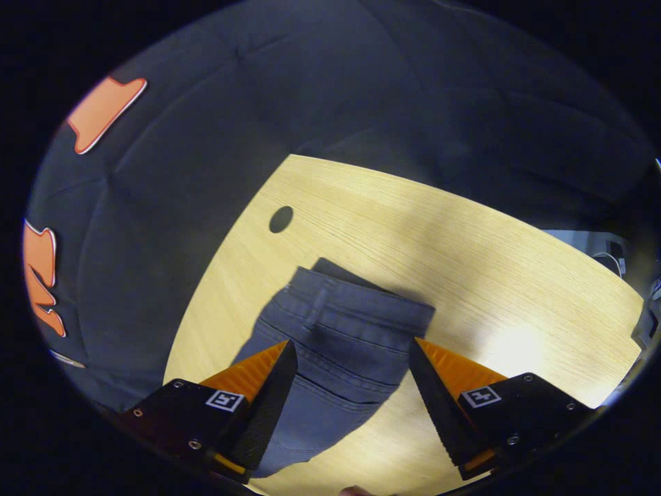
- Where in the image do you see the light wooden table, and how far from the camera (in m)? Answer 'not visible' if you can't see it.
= [489, 275], 0.174 meters
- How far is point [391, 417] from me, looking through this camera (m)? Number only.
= 0.159
